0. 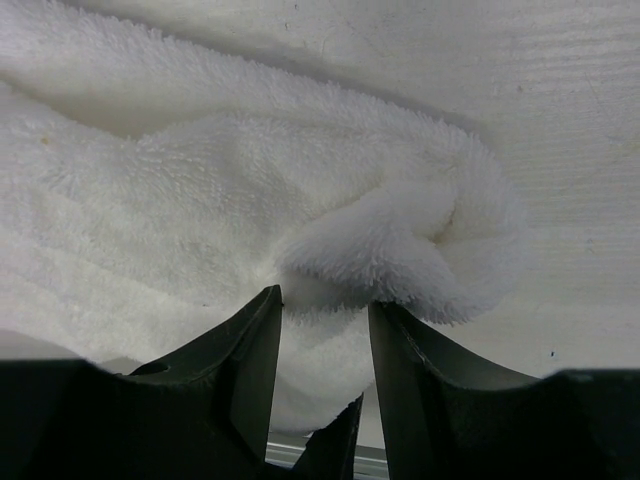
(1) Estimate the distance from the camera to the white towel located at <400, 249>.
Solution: 4.9 inches
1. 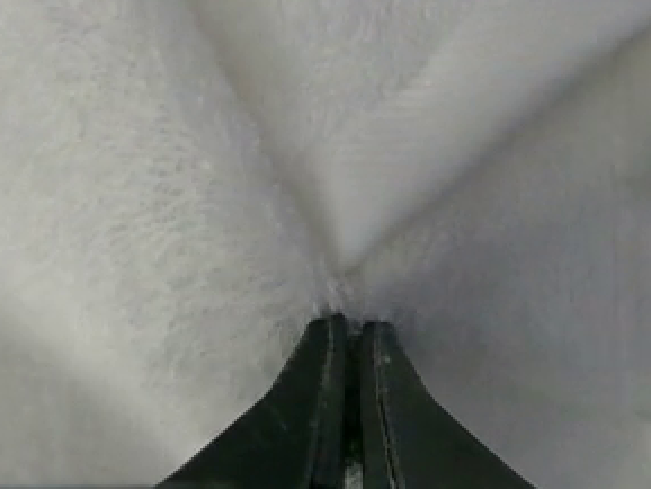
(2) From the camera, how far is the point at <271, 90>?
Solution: 6.4 inches
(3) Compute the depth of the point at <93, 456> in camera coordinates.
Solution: 8.0 inches
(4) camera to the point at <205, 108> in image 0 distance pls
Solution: 5.4 inches
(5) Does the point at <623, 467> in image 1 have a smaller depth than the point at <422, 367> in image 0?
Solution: Nope
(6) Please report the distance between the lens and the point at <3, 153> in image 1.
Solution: 7.0 inches
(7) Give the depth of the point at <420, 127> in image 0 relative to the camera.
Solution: 4.9 inches
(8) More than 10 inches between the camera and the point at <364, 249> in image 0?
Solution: Nope
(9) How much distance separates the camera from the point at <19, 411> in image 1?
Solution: 8.1 inches
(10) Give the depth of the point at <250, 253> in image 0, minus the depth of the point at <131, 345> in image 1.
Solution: -1.0 inches
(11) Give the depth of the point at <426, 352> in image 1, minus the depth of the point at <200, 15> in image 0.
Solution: 2.0 inches
